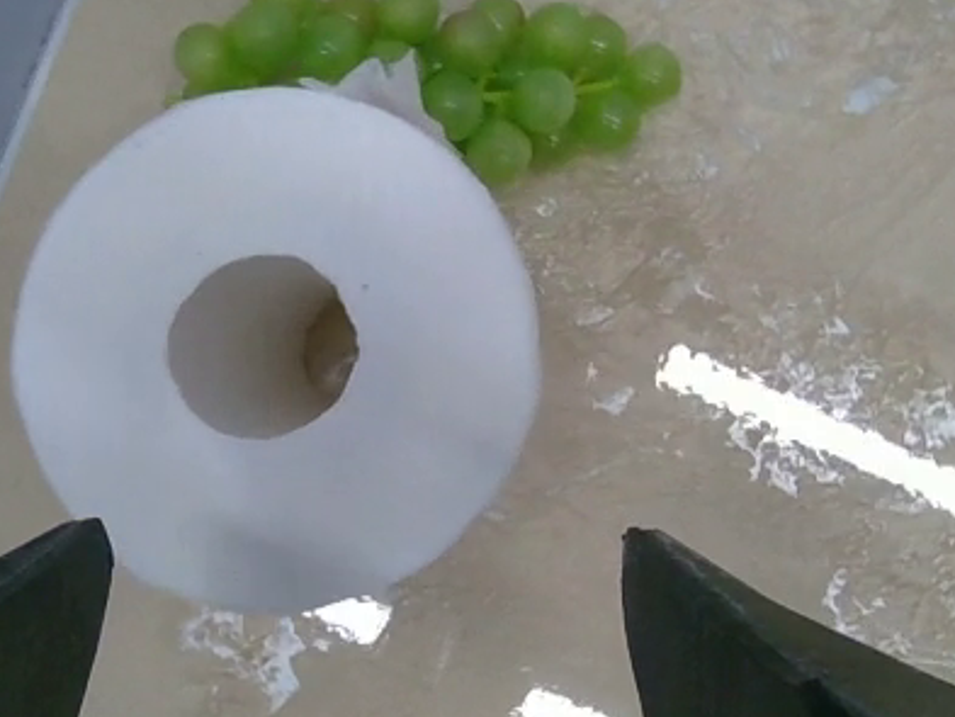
- Euclidean distance to the bare white roll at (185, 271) from fingertips: 7.6 centimetres.
